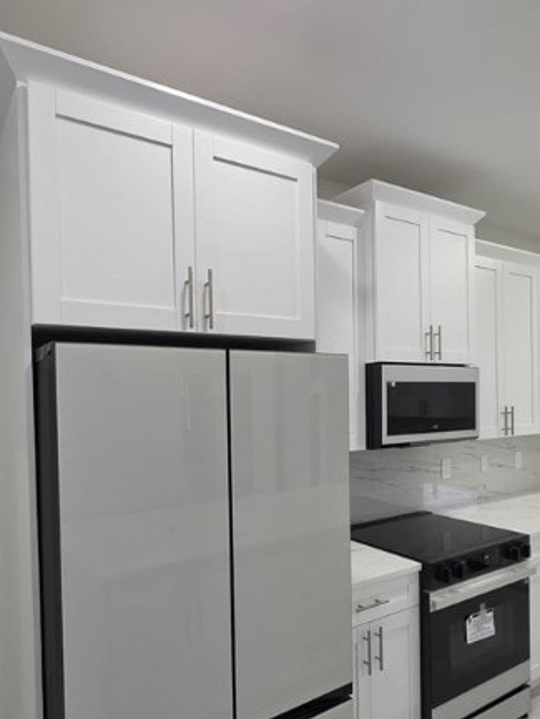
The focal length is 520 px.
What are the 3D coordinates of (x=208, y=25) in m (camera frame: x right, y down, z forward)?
(-0.21, -1.09, 1.81)

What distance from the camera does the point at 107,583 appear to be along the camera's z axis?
1234 mm

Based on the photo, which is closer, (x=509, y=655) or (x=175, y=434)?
(x=175, y=434)

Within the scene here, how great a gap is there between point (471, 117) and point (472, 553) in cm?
198

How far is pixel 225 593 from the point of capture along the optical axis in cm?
142

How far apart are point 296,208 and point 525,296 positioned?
2.34 meters

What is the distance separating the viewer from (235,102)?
2.29m

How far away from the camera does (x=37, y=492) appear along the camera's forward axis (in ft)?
4.37

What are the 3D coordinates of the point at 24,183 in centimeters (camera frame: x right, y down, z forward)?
(-62, -44, 134)

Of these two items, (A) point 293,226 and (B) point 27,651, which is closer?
(B) point 27,651

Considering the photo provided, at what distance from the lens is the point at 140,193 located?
148cm

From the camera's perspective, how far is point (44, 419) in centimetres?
129

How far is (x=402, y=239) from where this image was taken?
2674 mm

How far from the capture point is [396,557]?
92.4 inches

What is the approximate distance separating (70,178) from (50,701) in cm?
135

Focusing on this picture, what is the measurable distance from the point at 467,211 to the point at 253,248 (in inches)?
68.1

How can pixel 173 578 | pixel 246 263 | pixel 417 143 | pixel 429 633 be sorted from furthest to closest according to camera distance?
1. pixel 417 143
2. pixel 429 633
3. pixel 246 263
4. pixel 173 578

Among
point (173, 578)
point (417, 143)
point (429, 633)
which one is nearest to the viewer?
point (173, 578)

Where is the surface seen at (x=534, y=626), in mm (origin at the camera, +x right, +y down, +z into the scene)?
(1426, 1457, 2730)

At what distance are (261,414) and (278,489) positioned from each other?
24 cm

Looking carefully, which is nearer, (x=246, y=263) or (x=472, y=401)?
(x=246, y=263)

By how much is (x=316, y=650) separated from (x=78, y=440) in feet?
3.38

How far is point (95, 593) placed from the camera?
4.00 feet
